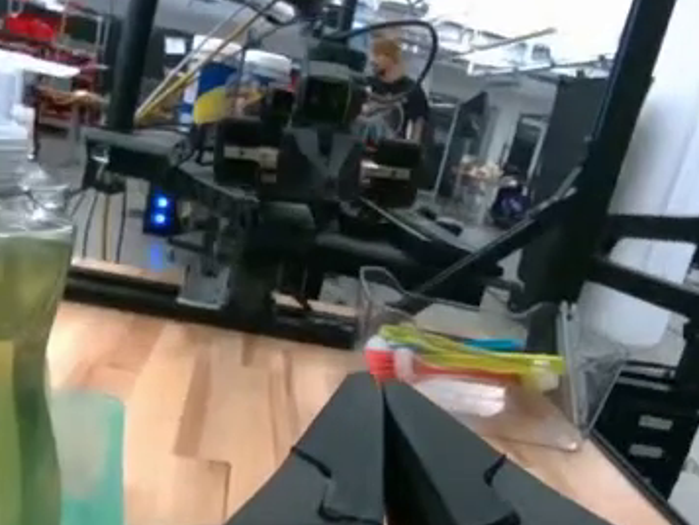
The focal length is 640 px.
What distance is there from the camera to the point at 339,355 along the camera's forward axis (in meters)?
0.732

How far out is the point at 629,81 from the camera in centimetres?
70.3

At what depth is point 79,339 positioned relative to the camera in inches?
23.96

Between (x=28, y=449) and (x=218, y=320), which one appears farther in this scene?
(x=218, y=320)

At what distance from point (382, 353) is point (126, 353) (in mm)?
249

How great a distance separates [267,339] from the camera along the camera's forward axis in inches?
28.73

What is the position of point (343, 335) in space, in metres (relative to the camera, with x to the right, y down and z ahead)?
(-0.008, 0.089, 0.761)

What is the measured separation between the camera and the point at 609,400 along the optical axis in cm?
81.7

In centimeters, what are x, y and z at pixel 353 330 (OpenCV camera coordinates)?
(0.4, 8.3, 77.1)

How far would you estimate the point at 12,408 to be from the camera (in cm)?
21.3

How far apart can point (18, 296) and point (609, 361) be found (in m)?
0.587

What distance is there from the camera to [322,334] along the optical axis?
29.72 inches

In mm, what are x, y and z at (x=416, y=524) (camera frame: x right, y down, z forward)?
(8, 33, 78)

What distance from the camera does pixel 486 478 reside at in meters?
0.069

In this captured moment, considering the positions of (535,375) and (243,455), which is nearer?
(243,455)

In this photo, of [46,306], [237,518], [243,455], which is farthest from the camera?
[243,455]

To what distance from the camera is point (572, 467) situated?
0.587 metres

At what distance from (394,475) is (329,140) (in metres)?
0.510

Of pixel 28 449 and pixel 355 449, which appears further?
pixel 28 449

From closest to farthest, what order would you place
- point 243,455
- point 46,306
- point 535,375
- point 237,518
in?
point 237,518 < point 46,306 < point 243,455 < point 535,375

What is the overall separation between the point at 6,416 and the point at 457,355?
19.55 inches

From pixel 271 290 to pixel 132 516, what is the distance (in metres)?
0.388

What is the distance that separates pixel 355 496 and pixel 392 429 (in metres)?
0.021
